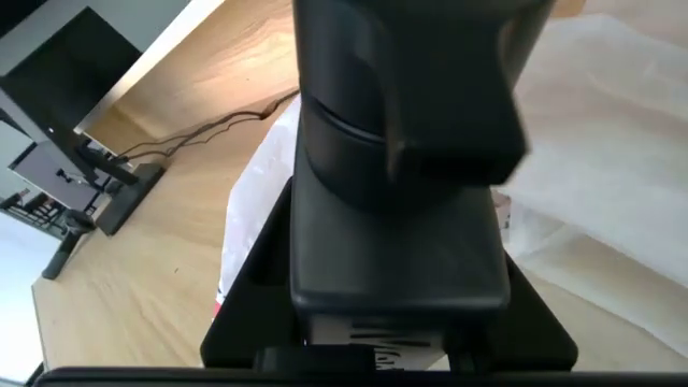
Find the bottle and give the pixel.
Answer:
(403, 161)

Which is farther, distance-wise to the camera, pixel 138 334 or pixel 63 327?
pixel 63 327

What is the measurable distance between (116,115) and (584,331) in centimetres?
107.0

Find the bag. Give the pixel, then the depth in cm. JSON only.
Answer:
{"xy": [613, 161], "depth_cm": 15.1}

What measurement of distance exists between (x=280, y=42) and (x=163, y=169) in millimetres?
466

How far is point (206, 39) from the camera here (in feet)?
1.748

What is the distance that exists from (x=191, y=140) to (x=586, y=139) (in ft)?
2.615

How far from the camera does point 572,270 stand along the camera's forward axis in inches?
6.35

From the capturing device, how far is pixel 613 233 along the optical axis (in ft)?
0.498

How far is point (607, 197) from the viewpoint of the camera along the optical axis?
6.09 inches

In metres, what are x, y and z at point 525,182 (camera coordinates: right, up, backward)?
(0.096, 0.006, -0.184)

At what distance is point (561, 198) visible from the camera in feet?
0.558

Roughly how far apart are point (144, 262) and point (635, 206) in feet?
1.811

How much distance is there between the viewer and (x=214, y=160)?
616 mm

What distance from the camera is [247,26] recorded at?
468mm

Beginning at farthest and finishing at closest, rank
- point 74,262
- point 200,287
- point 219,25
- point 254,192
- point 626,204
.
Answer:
point 74,262
point 219,25
point 200,287
point 254,192
point 626,204

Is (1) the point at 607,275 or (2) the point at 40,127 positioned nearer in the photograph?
(1) the point at 607,275

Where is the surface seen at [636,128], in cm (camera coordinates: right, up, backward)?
(12.1, 2.7, -14.3)

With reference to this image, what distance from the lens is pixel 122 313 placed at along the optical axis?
444mm
